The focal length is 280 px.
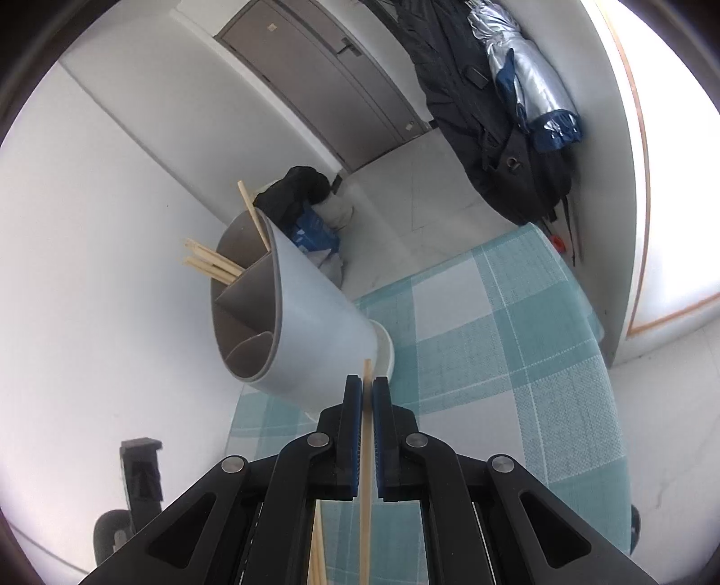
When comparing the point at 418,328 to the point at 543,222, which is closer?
the point at 418,328

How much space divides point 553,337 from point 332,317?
0.16 m

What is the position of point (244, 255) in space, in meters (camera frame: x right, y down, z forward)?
(-0.112, -0.051, 0.229)

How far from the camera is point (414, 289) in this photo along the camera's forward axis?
0.967 ft

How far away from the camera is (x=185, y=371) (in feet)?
2.95

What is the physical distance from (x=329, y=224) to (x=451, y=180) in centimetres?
76.6

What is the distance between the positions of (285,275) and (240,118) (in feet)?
6.77

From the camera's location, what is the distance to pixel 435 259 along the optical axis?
968mm

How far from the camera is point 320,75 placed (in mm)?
1633

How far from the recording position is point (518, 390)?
0.17 meters

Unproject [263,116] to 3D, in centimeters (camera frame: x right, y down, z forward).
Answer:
(-82.9, -154.6, 167.4)

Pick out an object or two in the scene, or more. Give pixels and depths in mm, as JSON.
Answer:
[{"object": "holder", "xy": [296, 324], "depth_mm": 174}]

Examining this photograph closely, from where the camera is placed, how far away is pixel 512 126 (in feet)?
0.89

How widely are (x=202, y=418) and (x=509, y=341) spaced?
111.3cm

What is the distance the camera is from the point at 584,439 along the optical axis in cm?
11.4

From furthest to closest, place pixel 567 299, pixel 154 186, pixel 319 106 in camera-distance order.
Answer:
1. pixel 319 106
2. pixel 154 186
3. pixel 567 299

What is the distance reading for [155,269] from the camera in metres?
0.87

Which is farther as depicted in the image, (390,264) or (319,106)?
(319,106)
